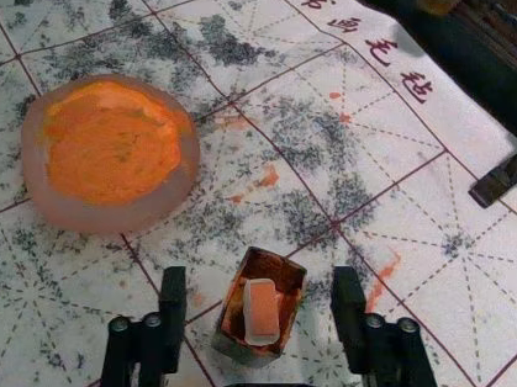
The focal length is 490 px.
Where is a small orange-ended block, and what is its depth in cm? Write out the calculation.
Location: (260, 309)
Endpoints: (259, 278), (262, 345)
Apparent size = √((262 - 259)² + (345 - 278)²) = 67 px
Actual size ≈ 2.3 cm
Depth = focal length · actual size / apparent size = 490 · 2.3 / 67 = 16.8 cm
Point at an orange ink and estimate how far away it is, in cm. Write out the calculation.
Location: (112, 137)
Endpoints: (45, 122), (175, 167)
Apparent size = √((175 - 45)² + (167 - 122)²) = 138 px
Actual size ≈ 7.6 cm
Depth = focal length · actual size / apparent size = 490 · 7.6 / 138 = 27.0 cm
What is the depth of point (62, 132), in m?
0.263
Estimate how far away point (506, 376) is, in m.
0.224
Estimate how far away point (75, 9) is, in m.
0.345
